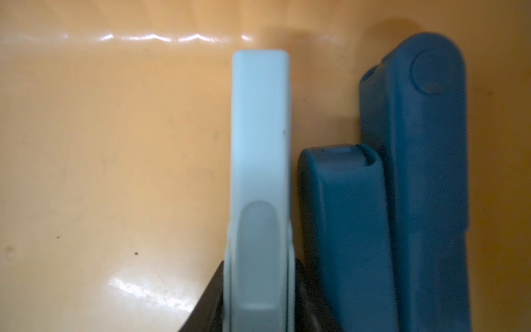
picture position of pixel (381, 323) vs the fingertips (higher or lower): lower
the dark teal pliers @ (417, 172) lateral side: right
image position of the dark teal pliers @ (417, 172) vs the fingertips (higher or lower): higher
